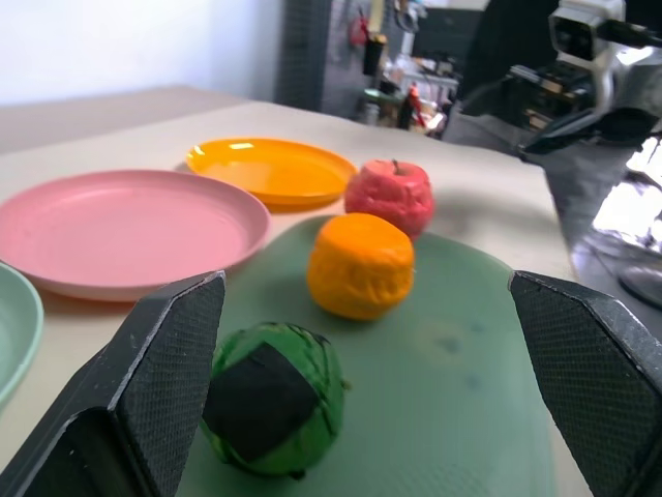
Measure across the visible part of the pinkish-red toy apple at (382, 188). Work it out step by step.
Actual size ≈ 7.3 cm
Endpoints: (353, 177), (434, 210)
Size in pixels = √((434 - 353)² + (210 - 177)²) = 87 px
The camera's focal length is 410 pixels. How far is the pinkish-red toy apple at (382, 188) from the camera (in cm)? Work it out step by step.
Depth = focal length · actual size / size in pixels = 410 · 7.3 / 87 = 34.4 cm
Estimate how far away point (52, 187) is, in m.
0.35
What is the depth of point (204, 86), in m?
1.07
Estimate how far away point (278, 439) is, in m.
0.14
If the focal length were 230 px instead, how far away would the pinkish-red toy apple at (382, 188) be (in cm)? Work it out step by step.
Depth = focal length · actual size / size in pixels = 230 · 7.3 / 87 = 19.3 cm
